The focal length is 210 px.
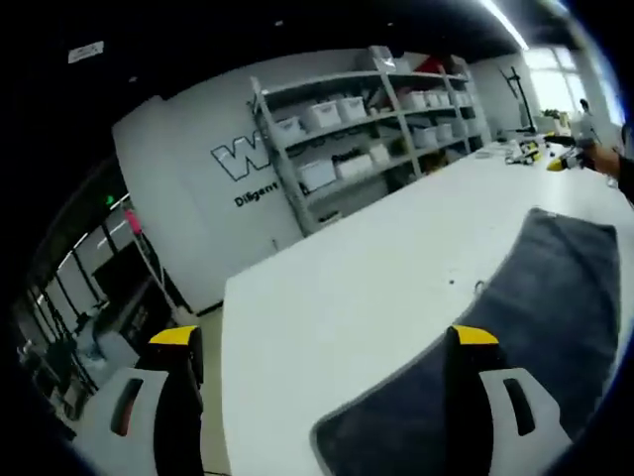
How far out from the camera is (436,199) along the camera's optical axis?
709 millimetres

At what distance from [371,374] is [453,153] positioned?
396.9 cm

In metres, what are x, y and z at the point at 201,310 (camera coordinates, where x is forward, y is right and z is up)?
(2.157, -1.451, -0.894)

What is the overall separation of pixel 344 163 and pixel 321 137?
53.5 centimetres

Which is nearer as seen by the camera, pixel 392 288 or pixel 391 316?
pixel 391 316

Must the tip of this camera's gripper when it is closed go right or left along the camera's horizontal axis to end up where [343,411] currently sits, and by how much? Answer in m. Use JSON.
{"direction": "right", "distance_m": 0.033}

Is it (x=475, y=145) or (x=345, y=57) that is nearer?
(x=345, y=57)

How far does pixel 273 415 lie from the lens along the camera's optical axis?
0.745 ft

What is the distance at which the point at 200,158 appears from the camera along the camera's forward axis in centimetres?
195.1

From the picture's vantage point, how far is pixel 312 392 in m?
0.254

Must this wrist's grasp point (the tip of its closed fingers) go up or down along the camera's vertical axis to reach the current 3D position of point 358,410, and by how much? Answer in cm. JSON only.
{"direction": "down", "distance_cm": 17.5}

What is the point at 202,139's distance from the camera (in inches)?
75.61

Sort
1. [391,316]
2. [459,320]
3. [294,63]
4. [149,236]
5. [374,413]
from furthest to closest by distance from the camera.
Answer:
[294,63]
[149,236]
[391,316]
[459,320]
[374,413]

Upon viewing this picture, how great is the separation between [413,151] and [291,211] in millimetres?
1667

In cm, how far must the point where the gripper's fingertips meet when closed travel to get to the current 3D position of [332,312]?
30.3

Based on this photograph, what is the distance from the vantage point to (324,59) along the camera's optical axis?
2.177m

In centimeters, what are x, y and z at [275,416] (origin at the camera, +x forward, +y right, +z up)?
(22.5, -6.7, -26.7)

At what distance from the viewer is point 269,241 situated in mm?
2450

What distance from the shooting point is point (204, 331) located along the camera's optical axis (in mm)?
1849

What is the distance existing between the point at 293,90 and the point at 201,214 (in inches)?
64.64

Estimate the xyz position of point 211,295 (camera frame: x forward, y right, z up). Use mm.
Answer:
(2191, -1295, -683)

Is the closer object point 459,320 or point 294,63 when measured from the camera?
point 459,320

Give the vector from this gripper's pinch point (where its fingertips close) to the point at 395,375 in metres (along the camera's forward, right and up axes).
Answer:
(0.110, 0.107, -0.142)

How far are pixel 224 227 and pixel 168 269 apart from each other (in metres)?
0.830

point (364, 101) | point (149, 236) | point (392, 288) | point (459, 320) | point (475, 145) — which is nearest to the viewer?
point (459, 320)

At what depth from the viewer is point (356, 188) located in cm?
268.6

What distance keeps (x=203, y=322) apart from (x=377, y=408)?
2437mm
